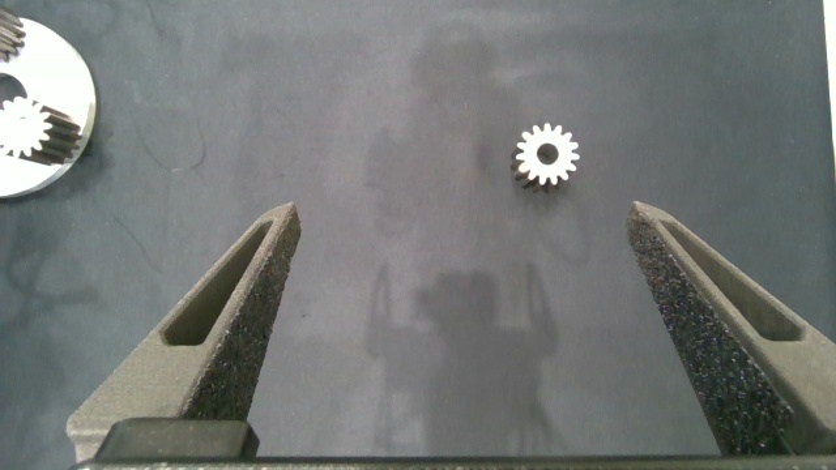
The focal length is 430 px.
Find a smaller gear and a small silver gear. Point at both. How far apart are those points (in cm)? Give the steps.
Smaller gear: at (39, 131), depth ≈ 28.5 cm
Small silver gear: at (541, 174), depth ≈ 28.0 cm
Gap in the image plane ≈ 33.9 cm
Depth gap = 28.5 - 28.0 = 0.5 cm
Straight-line distance = √(gap in the image plane² + depth gap²) = √(33.9² + 0.5²) = 33.9 cm
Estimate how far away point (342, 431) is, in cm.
29.8
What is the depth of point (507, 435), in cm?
29.4
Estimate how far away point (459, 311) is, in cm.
30.1
